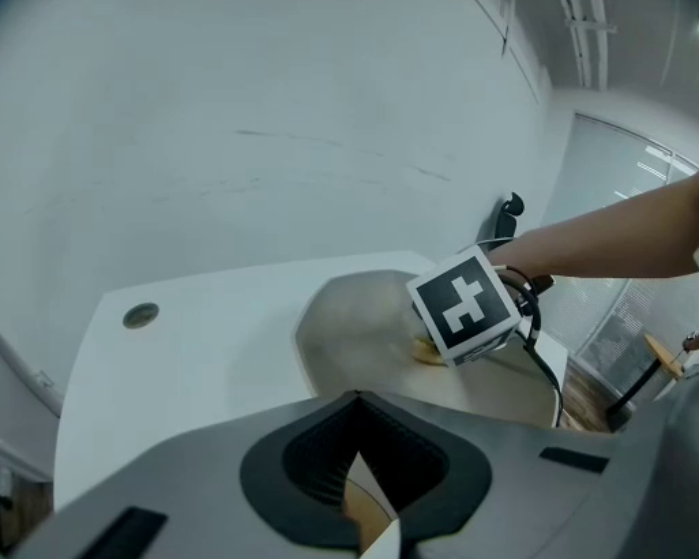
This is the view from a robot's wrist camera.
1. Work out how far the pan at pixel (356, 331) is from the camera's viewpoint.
12.4 inches
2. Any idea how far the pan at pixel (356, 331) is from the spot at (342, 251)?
23.3 inches
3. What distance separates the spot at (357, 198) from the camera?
31.3 inches
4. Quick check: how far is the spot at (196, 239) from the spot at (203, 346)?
17.0 inches
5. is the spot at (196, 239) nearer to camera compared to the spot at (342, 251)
yes
